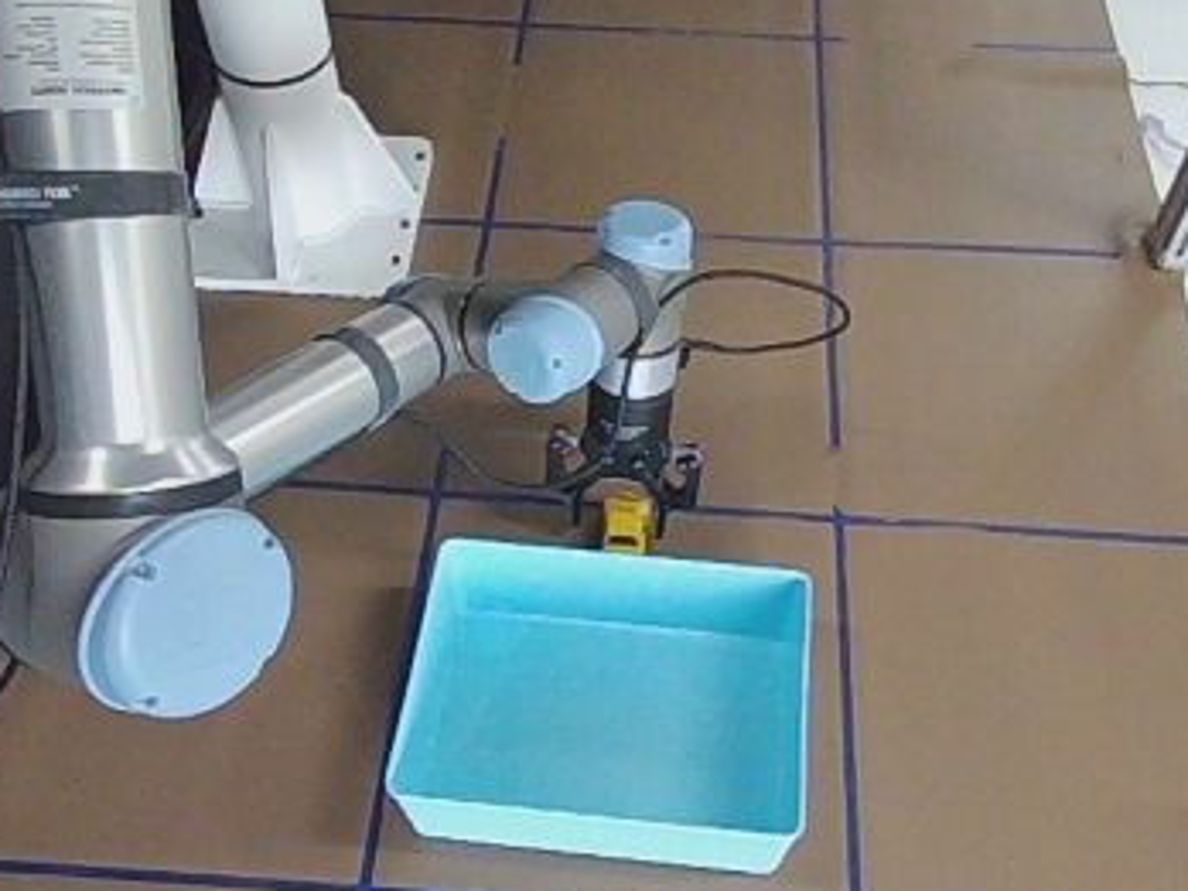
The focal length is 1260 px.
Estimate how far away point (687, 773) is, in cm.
108.0
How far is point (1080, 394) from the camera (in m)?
1.332
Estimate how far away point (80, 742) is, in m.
1.099
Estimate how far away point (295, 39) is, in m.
1.250
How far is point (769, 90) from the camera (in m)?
1.632
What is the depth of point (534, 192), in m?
1.512
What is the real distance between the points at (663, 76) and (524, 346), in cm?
87.9
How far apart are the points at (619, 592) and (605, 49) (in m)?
0.896
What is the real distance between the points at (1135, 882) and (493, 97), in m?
1.188
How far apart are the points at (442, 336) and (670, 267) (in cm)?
18.6
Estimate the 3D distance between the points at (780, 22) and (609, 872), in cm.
121.4
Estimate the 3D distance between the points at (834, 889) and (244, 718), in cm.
52.7
